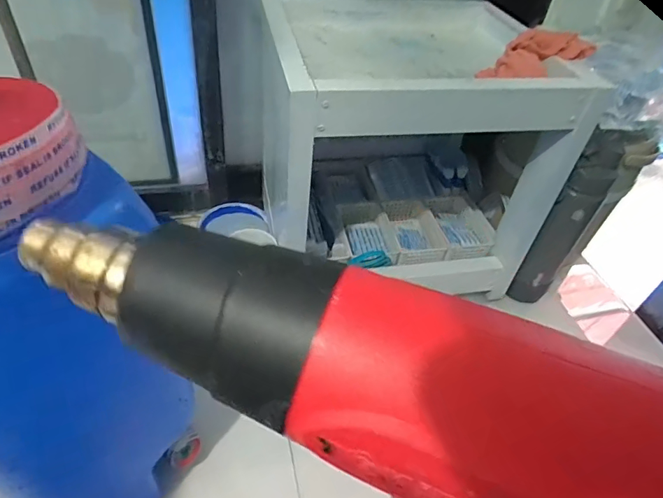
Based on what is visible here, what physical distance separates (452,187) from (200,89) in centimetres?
43.4

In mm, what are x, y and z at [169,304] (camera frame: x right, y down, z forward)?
(-58, 20, 161)

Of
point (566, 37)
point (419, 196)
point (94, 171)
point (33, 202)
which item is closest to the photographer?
point (33, 202)

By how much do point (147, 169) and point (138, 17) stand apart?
237 millimetres

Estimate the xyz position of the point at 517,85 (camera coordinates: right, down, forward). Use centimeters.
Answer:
(21.2, -18.6, 51.7)

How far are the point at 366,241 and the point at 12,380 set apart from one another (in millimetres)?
524

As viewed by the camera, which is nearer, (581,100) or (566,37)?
(581,100)

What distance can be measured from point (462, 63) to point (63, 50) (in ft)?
1.74

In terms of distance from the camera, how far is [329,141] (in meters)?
0.84

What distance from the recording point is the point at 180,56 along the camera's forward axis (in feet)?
2.05

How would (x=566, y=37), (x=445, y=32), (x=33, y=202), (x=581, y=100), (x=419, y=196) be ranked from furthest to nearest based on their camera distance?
(x=419, y=196) → (x=445, y=32) → (x=566, y=37) → (x=581, y=100) → (x=33, y=202)

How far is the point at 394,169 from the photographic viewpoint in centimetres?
78.2

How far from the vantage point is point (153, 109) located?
67.4 centimetres

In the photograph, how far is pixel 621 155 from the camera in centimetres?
61.5

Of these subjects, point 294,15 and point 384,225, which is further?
point 384,225

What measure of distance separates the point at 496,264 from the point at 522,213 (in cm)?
9.0

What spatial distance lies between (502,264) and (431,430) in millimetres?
601

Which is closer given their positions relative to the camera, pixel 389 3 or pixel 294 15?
pixel 294 15

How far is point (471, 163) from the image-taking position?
800mm

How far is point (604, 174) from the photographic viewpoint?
23.46 inches

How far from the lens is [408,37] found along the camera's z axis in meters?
0.65

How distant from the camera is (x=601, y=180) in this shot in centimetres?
60.0

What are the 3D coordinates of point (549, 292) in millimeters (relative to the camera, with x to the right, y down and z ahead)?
(347, 68, 732)
